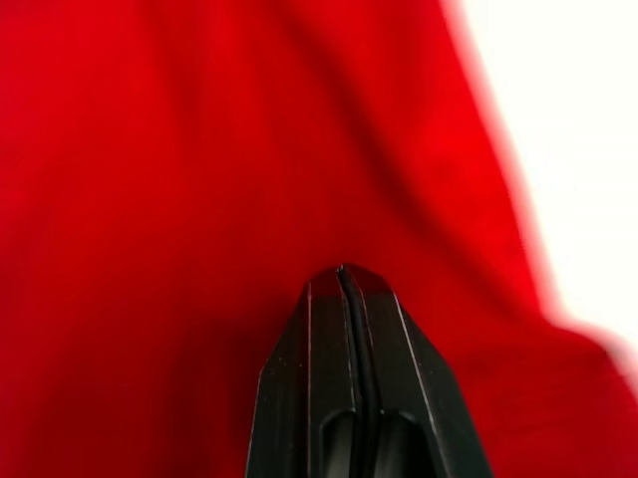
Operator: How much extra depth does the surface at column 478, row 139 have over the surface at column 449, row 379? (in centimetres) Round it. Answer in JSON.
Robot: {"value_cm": 5}
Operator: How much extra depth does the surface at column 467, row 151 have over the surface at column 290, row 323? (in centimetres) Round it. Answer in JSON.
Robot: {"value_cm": 4}
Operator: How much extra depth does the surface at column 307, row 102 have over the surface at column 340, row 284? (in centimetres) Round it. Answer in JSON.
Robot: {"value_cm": 3}
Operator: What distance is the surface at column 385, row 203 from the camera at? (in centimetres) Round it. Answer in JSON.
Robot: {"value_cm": 10}
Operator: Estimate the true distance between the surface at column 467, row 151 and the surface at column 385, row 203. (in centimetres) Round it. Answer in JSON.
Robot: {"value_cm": 3}
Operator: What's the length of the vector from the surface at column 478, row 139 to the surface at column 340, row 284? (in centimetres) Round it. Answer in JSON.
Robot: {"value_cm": 6}
